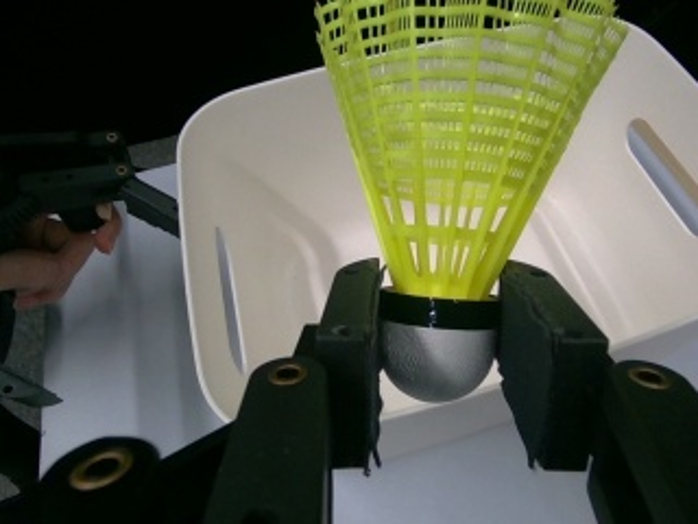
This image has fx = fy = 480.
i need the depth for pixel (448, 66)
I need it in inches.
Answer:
3.0 inches.
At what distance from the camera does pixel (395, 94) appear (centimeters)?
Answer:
7.9 centimeters.
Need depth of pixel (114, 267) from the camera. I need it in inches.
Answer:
15.1 inches.
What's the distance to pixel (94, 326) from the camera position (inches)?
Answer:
14.2 inches.
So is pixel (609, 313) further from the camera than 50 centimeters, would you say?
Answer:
No.
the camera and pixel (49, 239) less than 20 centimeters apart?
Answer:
No.
